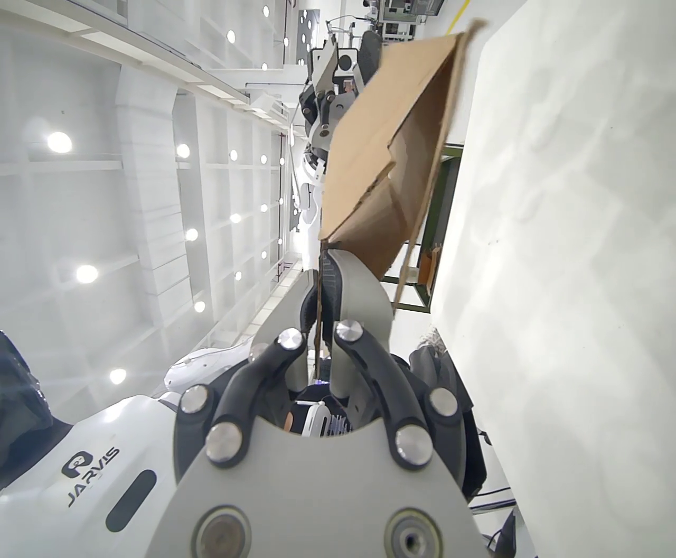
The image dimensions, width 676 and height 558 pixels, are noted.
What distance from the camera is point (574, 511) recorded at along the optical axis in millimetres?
183

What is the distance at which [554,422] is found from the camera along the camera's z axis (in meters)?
0.227

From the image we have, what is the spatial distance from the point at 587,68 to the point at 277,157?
5.790 metres

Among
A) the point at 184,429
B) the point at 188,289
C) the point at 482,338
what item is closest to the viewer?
the point at 184,429

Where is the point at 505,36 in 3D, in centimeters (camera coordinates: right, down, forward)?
(26.8, -35.7, 36.7)

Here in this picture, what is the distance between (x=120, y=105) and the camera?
2.820 m

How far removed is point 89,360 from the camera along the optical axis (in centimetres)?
294.0

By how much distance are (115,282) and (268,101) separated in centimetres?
331.6

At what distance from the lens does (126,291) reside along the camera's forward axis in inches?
128.93

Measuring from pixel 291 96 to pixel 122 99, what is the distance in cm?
216.9

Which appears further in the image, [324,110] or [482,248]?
[482,248]

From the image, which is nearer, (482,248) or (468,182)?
(482,248)

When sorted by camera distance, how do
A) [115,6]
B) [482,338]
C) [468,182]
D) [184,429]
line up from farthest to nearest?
[115,6], [468,182], [482,338], [184,429]

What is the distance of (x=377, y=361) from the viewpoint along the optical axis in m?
0.078

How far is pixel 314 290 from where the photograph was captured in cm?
11.3

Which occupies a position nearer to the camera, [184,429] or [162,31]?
[184,429]

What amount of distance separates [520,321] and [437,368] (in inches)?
14.71

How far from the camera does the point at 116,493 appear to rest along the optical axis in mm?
251

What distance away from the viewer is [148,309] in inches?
141.53

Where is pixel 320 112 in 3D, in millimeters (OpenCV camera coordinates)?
(-17, -164, 272)

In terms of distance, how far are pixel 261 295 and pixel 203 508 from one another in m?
6.023

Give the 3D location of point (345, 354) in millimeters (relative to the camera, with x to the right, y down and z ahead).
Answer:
(3, 32, 87)

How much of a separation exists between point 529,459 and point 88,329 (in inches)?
168.30
